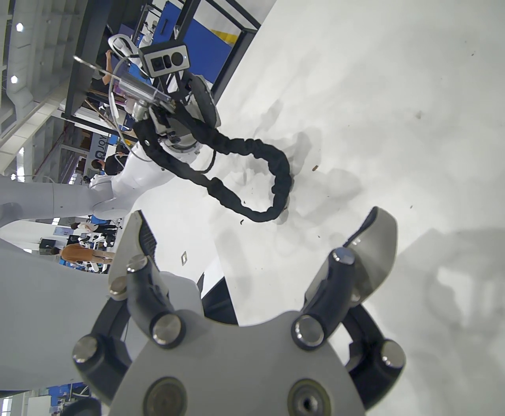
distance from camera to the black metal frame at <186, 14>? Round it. approximately 75cm
